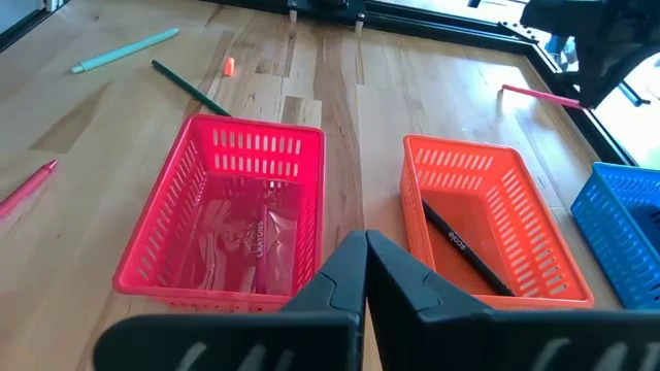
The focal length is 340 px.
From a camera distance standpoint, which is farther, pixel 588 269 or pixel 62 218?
pixel 588 269

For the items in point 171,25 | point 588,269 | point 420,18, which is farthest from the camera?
point 420,18

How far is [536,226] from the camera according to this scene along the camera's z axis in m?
0.28

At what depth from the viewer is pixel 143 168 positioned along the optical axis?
0.979 feet

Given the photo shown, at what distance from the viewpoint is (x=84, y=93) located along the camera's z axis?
13.67 inches

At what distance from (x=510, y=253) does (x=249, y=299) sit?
0.757ft

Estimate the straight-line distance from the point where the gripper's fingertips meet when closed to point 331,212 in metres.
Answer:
0.19

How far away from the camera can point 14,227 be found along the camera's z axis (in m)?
0.24

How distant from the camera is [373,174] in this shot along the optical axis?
0.34 meters

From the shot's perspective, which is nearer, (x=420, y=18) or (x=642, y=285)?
(x=642, y=285)

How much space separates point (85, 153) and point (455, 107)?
1.384 feet

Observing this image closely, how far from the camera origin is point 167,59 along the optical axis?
1.349 ft

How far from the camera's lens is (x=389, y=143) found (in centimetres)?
37.7

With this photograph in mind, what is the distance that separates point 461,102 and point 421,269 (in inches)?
17.05

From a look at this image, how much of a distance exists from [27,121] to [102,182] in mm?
112

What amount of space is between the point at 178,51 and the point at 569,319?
49.2 cm

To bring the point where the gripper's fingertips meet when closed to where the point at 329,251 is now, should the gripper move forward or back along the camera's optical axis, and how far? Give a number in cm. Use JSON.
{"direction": "forward", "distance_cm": 16.7}

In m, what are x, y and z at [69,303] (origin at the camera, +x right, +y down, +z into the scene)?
(-0.177, 0.077, 0.218)

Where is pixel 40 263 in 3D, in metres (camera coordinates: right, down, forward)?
(-0.208, 0.054, 0.231)

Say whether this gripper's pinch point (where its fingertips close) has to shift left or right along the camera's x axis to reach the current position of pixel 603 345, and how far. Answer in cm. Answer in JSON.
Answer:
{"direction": "right", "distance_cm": 1.7}

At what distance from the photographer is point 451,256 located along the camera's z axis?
290 millimetres

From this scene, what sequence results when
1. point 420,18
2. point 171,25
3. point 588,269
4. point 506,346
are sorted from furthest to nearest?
point 420,18, point 171,25, point 588,269, point 506,346

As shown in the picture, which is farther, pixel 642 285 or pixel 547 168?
pixel 547 168

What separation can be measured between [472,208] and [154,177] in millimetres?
301

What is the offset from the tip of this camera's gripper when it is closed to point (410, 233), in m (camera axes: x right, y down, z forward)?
(0.051, 0.021, 0.172)

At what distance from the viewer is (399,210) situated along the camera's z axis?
31.8 cm

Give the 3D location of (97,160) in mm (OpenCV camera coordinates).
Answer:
(-215, -24, 295)
